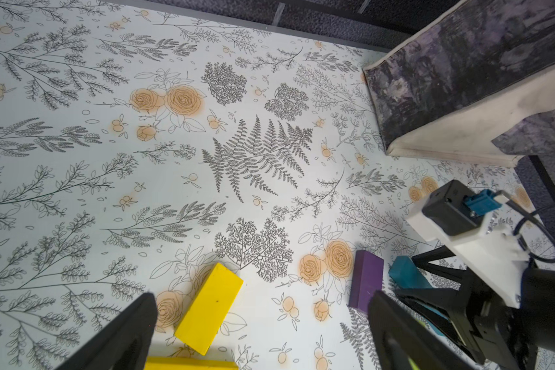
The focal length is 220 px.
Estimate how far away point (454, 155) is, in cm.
39.0
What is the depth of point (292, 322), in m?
0.217
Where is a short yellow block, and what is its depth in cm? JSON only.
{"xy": [200, 324], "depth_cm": 18.0}
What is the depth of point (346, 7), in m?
0.384
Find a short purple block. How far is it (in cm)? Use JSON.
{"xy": [367, 281], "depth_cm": 24.4}
